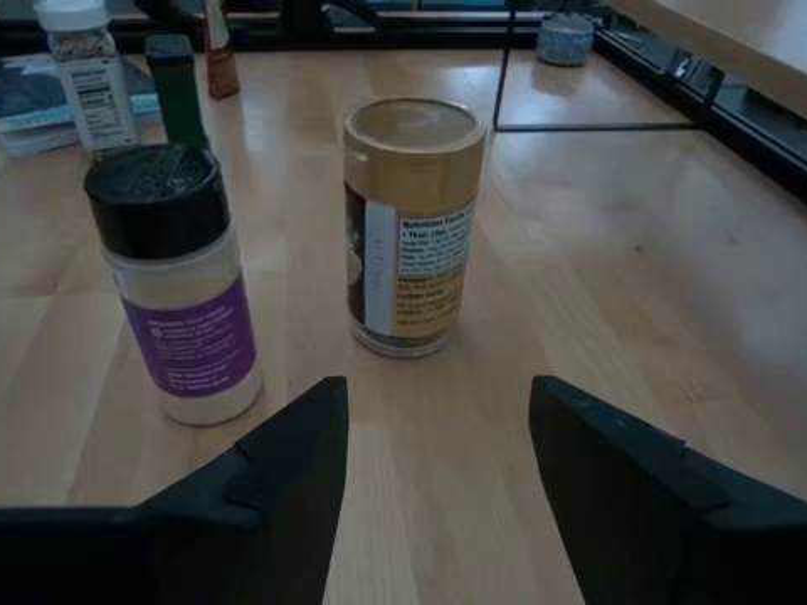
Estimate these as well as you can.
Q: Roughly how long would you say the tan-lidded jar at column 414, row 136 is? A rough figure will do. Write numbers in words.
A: Twelve centimetres.
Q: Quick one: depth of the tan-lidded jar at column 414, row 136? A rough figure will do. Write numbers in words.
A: Twenty-two centimetres.
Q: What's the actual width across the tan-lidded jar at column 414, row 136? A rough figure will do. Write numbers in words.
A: Five centimetres.
